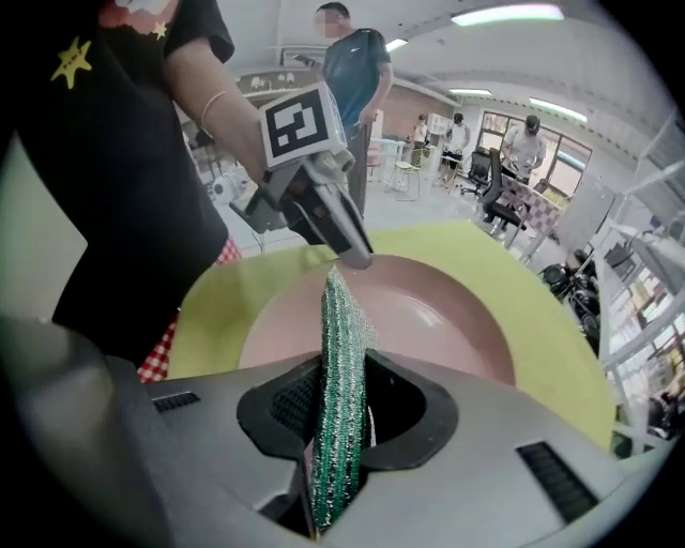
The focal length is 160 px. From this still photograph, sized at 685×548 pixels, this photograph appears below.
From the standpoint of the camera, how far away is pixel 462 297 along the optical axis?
0.170 meters

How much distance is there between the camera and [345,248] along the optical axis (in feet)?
0.560

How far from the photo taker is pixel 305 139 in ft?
0.367

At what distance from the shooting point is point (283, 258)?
234 mm

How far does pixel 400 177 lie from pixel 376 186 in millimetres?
483

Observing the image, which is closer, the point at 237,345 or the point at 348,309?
the point at 348,309

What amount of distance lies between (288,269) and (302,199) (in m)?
0.110

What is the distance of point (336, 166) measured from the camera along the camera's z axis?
16.1cm

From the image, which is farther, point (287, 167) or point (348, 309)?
point (287, 167)

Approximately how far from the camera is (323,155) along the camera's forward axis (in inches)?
5.46

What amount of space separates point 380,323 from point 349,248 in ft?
0.297

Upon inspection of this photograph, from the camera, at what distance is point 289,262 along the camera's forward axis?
23.0 cm

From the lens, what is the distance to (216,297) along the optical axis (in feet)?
0.606

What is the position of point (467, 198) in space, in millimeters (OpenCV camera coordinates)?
(2592, -1624, 2919)

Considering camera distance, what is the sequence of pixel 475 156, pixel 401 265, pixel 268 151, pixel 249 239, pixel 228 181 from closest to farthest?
pixel 268 151 → pixel 401 265 → pixel 249 239 → pixel 228 181 → pixel 475 156

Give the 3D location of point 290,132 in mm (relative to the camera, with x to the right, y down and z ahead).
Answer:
(-51, -121, 109)

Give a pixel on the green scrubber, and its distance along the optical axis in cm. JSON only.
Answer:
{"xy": [340, 315], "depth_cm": 9.5}

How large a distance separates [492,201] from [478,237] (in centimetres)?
148.4
